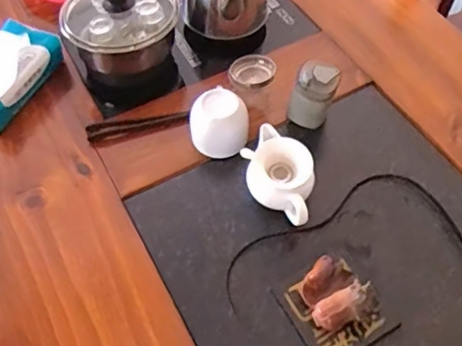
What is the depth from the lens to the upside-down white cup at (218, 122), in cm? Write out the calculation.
Edges: (218, 86), (218, 159)
Actual span across the line of sight ≈ 9.6 cm
Apparent span = 159 − 86 = 73 px
Focal length ≈ 520 px
Depth = focal length × actual span / apparent span = 520 × 9.6 / 73 = 68.4 cm
